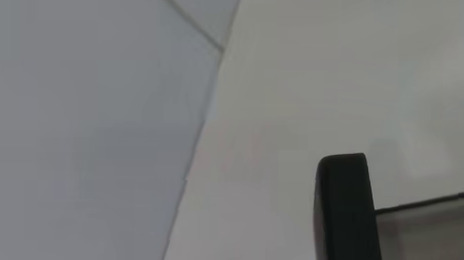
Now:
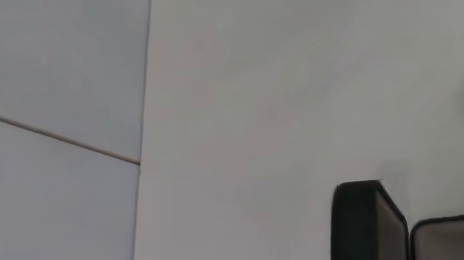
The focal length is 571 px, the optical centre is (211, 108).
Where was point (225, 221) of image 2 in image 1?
[309, 118]
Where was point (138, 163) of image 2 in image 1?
[222, 50]
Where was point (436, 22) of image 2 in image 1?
out of view
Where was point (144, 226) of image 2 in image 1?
[221, 104]
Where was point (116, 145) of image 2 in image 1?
[214, 28]
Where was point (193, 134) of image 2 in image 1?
[289, 40]
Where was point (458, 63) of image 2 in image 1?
out of view
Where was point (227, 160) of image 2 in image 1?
[322, 70]
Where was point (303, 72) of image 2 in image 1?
[420, 15]
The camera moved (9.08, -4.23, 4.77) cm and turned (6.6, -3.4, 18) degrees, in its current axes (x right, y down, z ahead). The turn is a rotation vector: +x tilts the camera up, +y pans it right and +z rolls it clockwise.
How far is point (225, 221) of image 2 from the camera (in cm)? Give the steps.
Match in image 1: (309, 118)
Lens distortion: small
Corrected for the turn = (309, 118) rotated by (-6.6, 3.4, -18) degrees = (353, 147)
Shift in x = 353 − 225 = 128 px
Pixels from centre = 353 − 211 = 142 px
Depth = (focal length × move right − pixels from centre × move ahead) ÷ shift = (571 × 9.08 − 142 × 4.77) ÷ 128 = (5184.68 − 677.34) ÷ 128 = 4507.34 ÷ 128 = 35.2 cm
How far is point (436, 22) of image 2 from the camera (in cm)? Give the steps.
Match in image 1: out of view, so can't triangulate
Depth by eye ≈ 28.7 cm
